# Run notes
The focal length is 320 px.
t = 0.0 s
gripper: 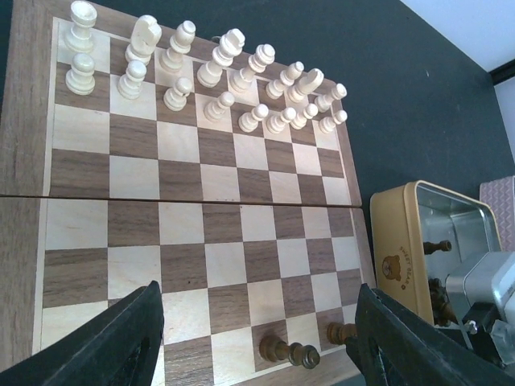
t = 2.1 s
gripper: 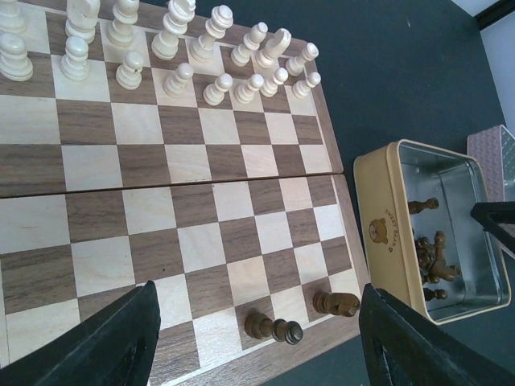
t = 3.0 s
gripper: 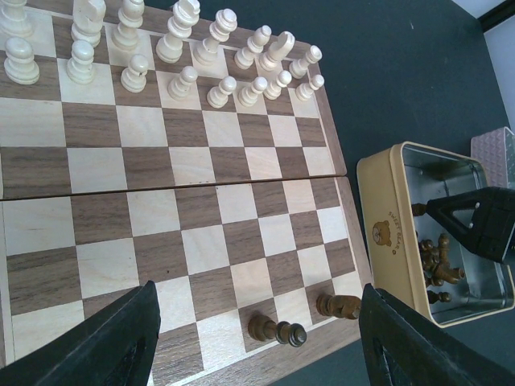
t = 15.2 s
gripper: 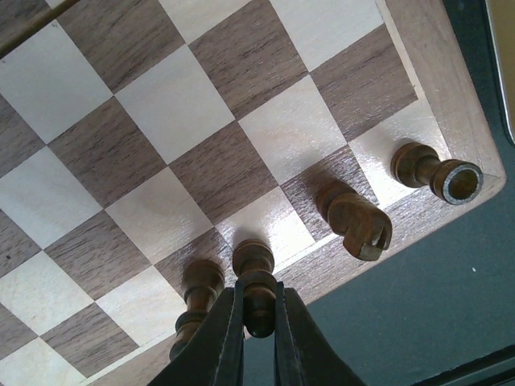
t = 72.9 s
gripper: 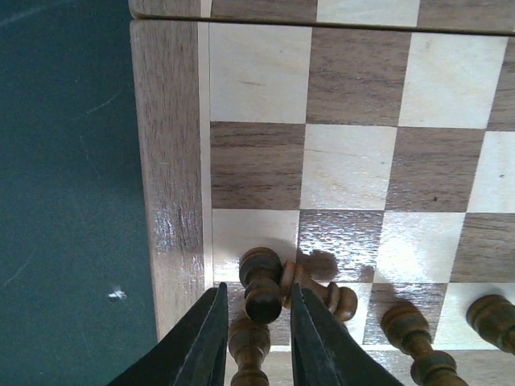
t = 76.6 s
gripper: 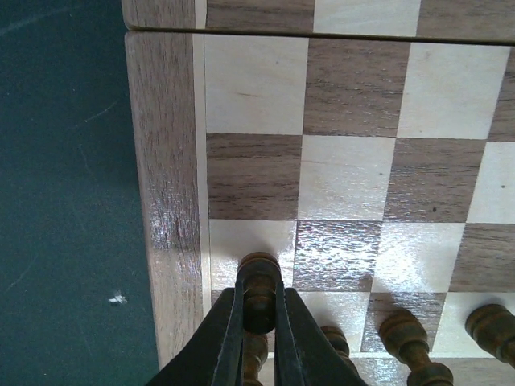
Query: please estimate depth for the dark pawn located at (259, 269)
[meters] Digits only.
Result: 0.109
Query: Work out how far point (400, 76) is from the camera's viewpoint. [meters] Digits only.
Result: 0.096
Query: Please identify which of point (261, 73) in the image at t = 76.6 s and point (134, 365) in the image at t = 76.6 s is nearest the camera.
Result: point (261, 73) in the image at t = 76.6 s
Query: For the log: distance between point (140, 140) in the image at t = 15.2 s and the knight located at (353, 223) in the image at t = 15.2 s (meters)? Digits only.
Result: 0.079
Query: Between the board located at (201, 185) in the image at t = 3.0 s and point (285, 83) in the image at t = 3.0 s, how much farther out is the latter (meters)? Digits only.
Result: 0.036
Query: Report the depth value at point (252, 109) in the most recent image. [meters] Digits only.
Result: 0.099
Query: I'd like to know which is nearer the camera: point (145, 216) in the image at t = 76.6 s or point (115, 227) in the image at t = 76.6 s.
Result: point (145, 216) in the image at t = 76.6 s
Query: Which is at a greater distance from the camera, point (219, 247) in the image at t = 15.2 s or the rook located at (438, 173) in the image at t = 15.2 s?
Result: point (219, 247) in the image at t = 15.2 s
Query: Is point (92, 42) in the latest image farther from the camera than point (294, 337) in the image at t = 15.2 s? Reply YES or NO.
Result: YES.
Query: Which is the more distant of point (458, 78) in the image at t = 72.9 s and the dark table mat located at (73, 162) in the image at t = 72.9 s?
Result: dark table mat located at (73, 162) in the image at t = 72.9 s
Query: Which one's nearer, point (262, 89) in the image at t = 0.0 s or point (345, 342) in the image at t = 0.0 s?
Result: point (345, 342) in the image at t = 0.0 s
